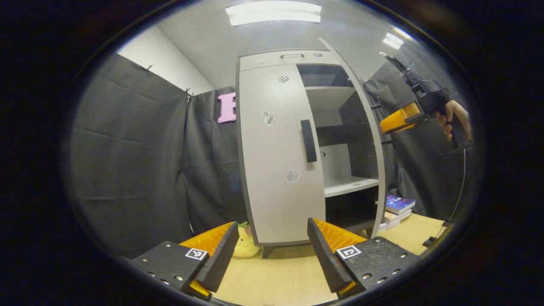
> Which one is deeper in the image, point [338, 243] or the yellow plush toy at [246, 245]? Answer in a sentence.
In terms of distance to the camera, between the yellow plush toy at [246, 245] and point [338, 243] the larger belongs to the yellow plush toy at [246, 245].
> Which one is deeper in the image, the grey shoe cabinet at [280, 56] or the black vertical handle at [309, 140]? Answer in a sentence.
In terms of distance to the camera, between the black vertical handle at [309, 140] and the grey shoe cabinet at [280, 56] the larger belongs to the grey shoe cabinet.
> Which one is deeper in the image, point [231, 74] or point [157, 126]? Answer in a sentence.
In terms of distance to the camera, between point [157, 126] and point [231, 74] the larger belongs to point [231, 74].
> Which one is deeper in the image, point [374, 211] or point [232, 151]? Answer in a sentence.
In terms of distance to the camera, between point [232, 151] and point [374, 211] the larger belongs to point [232, 151].
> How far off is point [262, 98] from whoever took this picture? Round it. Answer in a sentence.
Along the camera's viewing axis, point [262, 98] is 48 centimeters out.
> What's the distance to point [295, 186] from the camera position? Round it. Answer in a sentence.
The camera is separated from point [295, 186] by 43 centimeters.
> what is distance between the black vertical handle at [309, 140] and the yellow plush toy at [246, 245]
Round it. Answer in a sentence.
The 3D distance between the black vertical handle at [309, 140] and the yellow plush toy at [246, 245] comes to 59 centimeters.
